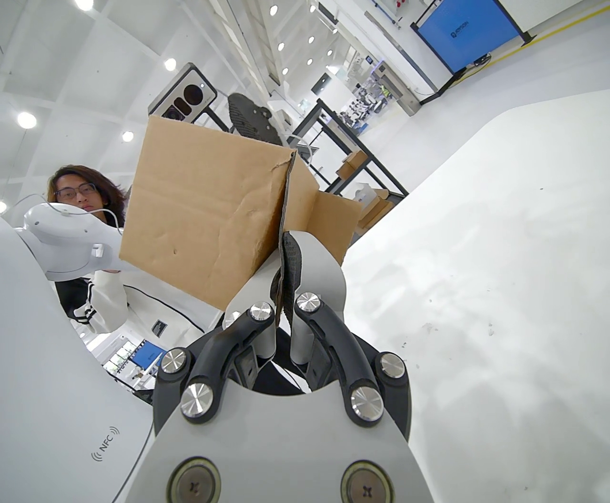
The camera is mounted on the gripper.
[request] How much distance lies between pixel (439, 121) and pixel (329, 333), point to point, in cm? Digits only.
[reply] 359.2
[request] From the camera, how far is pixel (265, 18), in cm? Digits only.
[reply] 378.9
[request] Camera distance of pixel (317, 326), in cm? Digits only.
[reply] 8.0
